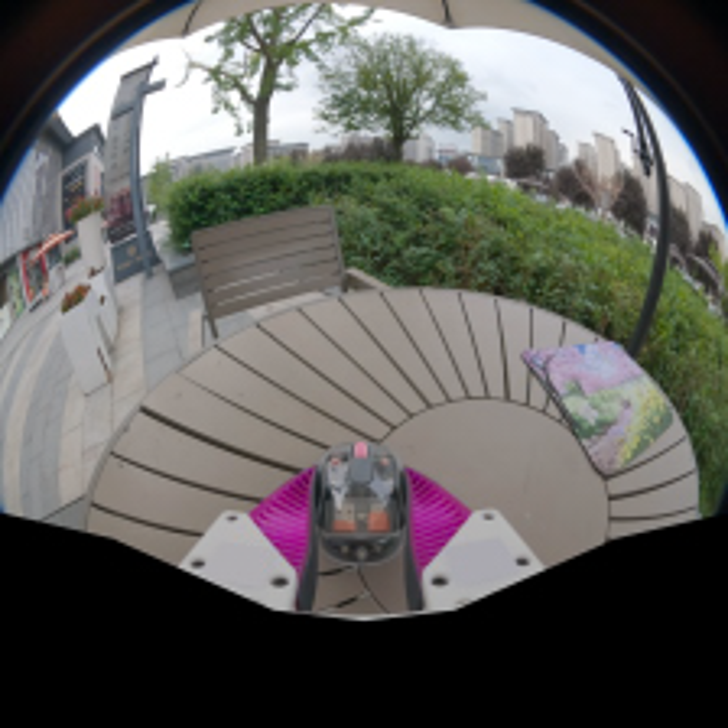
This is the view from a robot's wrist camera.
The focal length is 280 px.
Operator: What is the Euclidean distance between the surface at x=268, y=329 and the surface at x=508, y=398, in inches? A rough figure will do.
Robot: 13 in
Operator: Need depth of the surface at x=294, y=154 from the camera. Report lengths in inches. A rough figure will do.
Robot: 167 in
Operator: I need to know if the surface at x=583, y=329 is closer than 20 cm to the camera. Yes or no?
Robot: No
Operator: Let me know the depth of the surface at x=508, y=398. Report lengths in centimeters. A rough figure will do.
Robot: 29 cm
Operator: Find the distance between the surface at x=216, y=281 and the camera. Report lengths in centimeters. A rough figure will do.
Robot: 78 cm
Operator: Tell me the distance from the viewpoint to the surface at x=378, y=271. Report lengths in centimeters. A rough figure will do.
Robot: 231 cm
